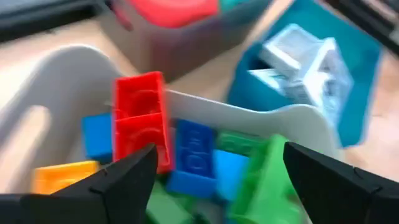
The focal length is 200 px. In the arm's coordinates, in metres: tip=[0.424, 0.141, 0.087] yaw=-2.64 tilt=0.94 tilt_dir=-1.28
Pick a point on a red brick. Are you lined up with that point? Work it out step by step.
Red brick: pixel (140, 118)
Going straight down, the gripper lands at: (199, 170)
Gap right in the picture ≈ -0.045 m
Gap up in the picture ≈ 0.022 m
Picture right, in the arm's axes = (cos(yaw), sin(yaw)) = (cos(-2.64), sin(-2.64)) = (-0.877, -0.481)
Picture up, in the arm's axes = (-sin(yaw), cos(yaw)) = (0.481, -0.877)
Move = gap right × picture right + gap up × picture up = -0.045 × (-0.877, -0.481) + 0.022 × (0.481, -0.877) = (0.050, 0.002) m
Goal = tip + move = (0.424, 0.141) + (0.050, 0.002) = (0.474, 0.143) m
Distance to move = √(0.050² + 0.002²) = 0.050 m
Lined up (within 0.02 m)? 0.050 ≥ 0.02, so no
